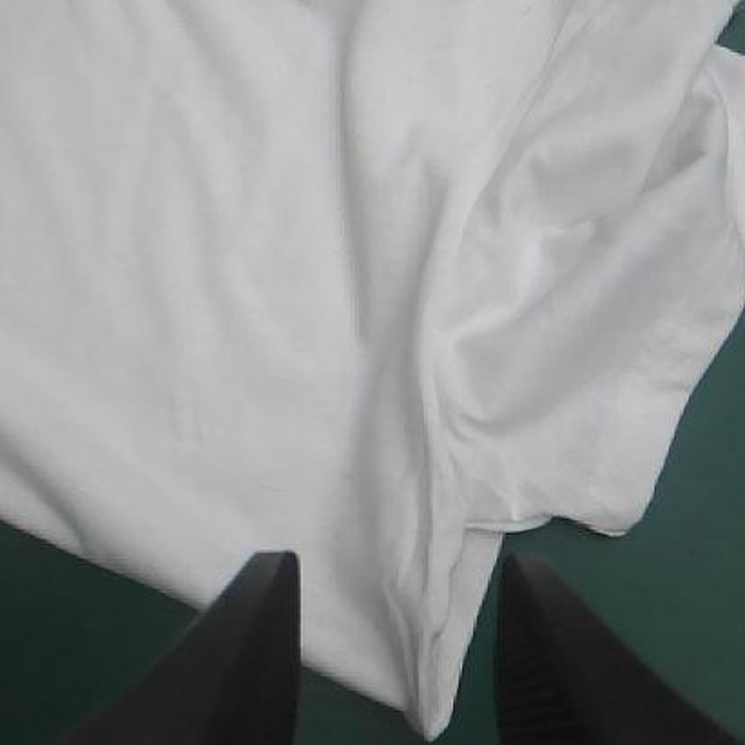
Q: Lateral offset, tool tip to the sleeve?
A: Right 73 mm
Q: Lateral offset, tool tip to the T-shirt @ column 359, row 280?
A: Left 12 mm
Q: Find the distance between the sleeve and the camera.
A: 310 mm
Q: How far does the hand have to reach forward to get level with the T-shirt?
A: 216 mm
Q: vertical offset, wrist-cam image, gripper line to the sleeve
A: Up 3 mm
